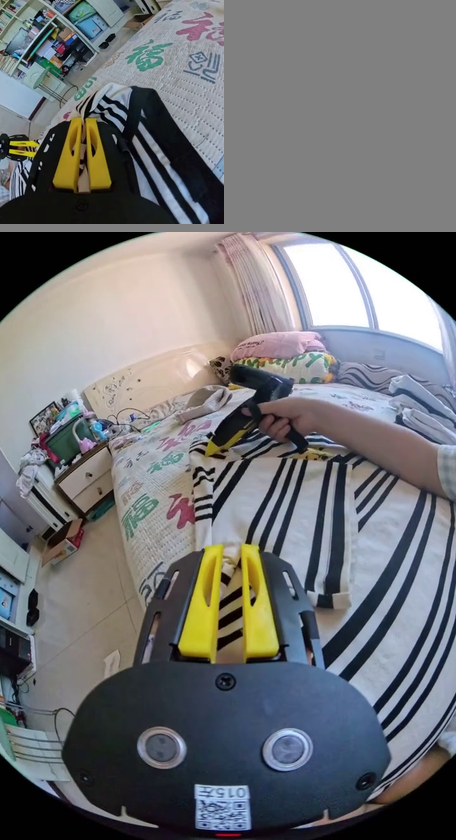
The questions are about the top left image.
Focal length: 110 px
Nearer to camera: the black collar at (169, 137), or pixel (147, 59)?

the black collar at (169, 137)

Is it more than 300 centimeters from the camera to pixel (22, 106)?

no

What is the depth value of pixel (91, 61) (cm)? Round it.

163 centimeters

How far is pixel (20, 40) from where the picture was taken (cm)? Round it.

120 centimeters

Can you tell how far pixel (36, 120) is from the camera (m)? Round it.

1.93 meters

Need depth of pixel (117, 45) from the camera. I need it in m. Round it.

1.42 meters

